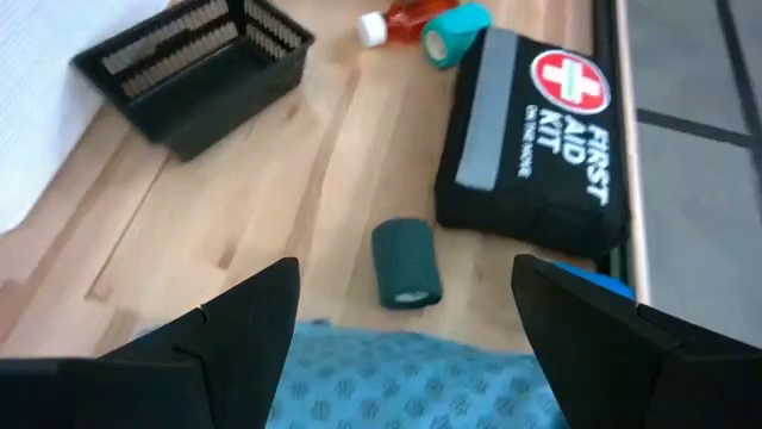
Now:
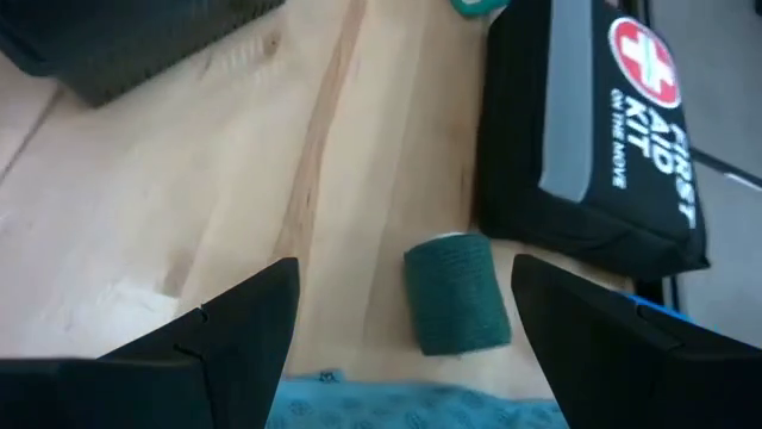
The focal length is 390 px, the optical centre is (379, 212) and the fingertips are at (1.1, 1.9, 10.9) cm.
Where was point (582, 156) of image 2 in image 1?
[493, 157]
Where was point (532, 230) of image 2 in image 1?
[465, 217]
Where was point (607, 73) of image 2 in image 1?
[525, 94]
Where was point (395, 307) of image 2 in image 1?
[371, 280]
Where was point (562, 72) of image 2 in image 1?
[484, 99]
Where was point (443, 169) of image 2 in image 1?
[414, 184]
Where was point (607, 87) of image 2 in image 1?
[523, 105]
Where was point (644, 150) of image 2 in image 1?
[554, 148]
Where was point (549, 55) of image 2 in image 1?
[476, 87]
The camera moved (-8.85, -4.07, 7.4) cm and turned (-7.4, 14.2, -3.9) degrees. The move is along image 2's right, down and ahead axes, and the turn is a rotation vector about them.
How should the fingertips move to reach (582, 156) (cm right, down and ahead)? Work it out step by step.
Match in image 1: (493, 157)
Lens distortion: small
Without the rotation = (493, 157) rotated by (7.4, -14.2, 3.9) degrees = (400, 112)
Parallax in x = 400 - 582 = -182 px
Pixels from centre = 400 - 379 = 21 px
Depth = (focal length · move right - pixels from centre · move ahead) / parallax = (390 · (-8.85) - 21 · 7.4) / (-182) = (-3451.5 - 155.4) / (-182) = -3606.9 / (-182) = 19.8 cm
Right of the camera = (x - centre x) · depth / focal length = (582 - 379) · 19.8 / 390 = 10.3 cm
Down from the camera = (y - centre y) · depth / focal length = (156 - 212) · 19.8 / 390 = -2.8 cm
From the fingertips = (right, down, depth) - fingertips = (10.3, -2.8, 19.8) - (1.1, 1.9, 10.9) = (9.2, -4.7, 8.9) cm
Would closing now pinch that exact spot? no
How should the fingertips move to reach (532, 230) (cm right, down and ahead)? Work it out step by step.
Match in image 1: (465, 217)
Lens distortion: small
Without the rotation = (465, 217) rotated by (7.4, -14.2, 3.9) degrees = (368, 169)
Parallax in x = 368 - 532 = -164 px
Pixels from centre = 368 - 379 = -11 px
Depth = (focal length · move right - pixels from centre · move ahead) / parallax = (390 · (-8.85) - (-11) · 7.4) / (-164) = (-3451.5 - (-81.4)) / (-164) = -3370.1 / (-164) = 20.5 cm
Right of the camera = (x - centre x) · depth / focal length = (532 - 379) · 20.5 / 390 = 8.0 cm
Down from the camera = (y - centre y) · depth / focal length = (230 - 212) · 20.5 / 390 = 0.9 cm
From the fingertips = (right, down, depth) - fingertips = (8.0, 0.9, 20.5) - (1.1, 1.9, 10.9) = (6.9, -1.0, 9.6) cm
Would closing now pinch that exact spot? no
